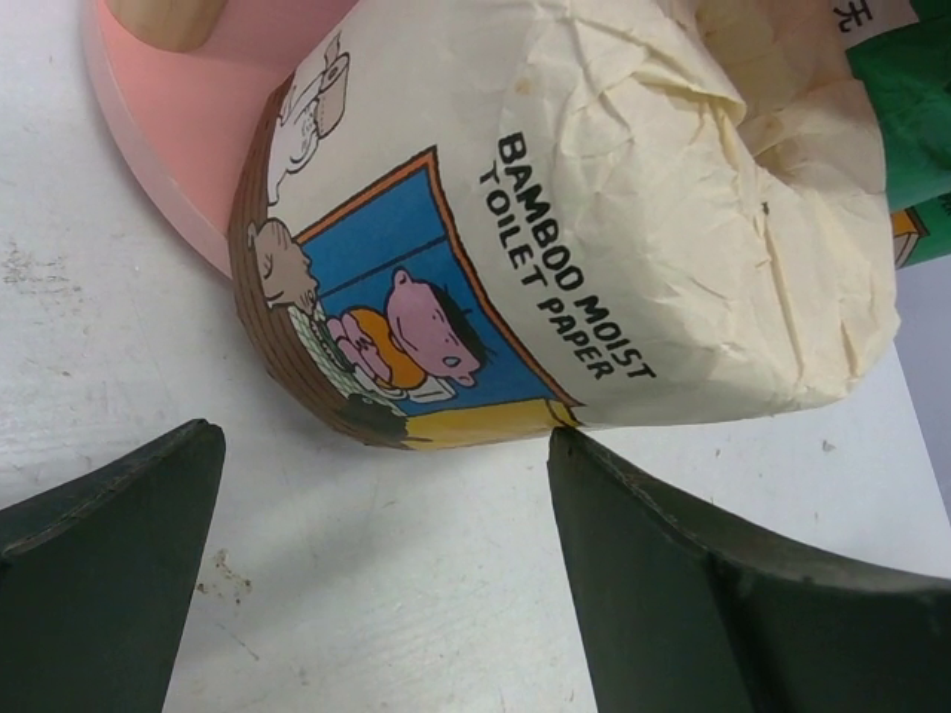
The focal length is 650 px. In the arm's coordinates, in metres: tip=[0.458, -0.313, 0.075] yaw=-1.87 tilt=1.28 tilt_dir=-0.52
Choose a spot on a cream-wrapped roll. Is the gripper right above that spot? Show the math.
Cream-wrapped roll: pixel (562, 229)
Spot straight below the gripper: (381, 437)
Gap right in the picture ≈ -0.016 m, after correcting for the viewing angle (in raw pixels, the point is right of the landing spot)
Gap up in the picture ≈ 0.016 m
Picture right, in the arm's axes = (cos(yaw), sin(yaw)) = (cos(-1.87), sin(-1.87)) = (-0.295, -0.956)
Picture up, in the arm's axes = (-sin(yaw), cos(yaw)) = (0.956, -0.295)
Move = gap right × picture right + gap up × picture up = -0.016 × (-0.295, -0.956) + 0.016 × (0.956, -0.295) = (0.020, 0.011) m
New position = tip + move = (0.458, -0.313) + (0.020, 0.011) = (0.478, -0.302) m
Distance to move = √(0.020² + 0.011²) = 0.023 m
Lined up (within 0.02 m)? 0.023 ≥ 0.02, so no
